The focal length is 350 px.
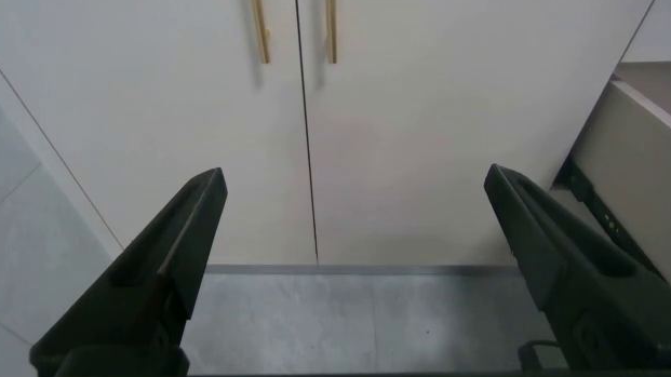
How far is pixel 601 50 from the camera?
0.428 m

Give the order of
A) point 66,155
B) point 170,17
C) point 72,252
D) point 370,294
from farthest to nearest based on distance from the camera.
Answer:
point 370,294 → point 72,252 → point 66,155 → point 170,17

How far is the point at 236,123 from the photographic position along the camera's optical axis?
1.623ft

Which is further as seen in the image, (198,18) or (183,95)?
(183,95)

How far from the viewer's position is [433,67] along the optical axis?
44.1cm

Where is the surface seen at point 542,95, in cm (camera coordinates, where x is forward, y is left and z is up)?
(46.8, -27.4, 12.3)

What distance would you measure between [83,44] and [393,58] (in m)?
0.376

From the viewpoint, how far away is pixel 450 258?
0.709 meters

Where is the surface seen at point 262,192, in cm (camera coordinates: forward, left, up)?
(58.4, 12.2, -0.7)

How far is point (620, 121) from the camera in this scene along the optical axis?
467 millimetres

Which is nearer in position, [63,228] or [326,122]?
[326,122]

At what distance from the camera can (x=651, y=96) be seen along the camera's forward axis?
45.9 cm

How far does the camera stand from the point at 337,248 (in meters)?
0.688

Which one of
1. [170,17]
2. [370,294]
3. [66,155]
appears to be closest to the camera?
[170,17]

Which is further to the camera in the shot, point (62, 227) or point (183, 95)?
point (62, 227)

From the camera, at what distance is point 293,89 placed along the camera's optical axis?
459mm

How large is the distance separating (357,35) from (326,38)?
3.8 centimetres

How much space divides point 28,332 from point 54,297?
0.061m

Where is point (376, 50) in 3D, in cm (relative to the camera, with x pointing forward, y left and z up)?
(42.5, -4.9, 16.6)

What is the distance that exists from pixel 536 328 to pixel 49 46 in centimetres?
94.3

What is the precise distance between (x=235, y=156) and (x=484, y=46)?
0.369 meters

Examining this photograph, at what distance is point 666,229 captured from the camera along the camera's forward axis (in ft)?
1.327

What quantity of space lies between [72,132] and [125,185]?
0.109 meters
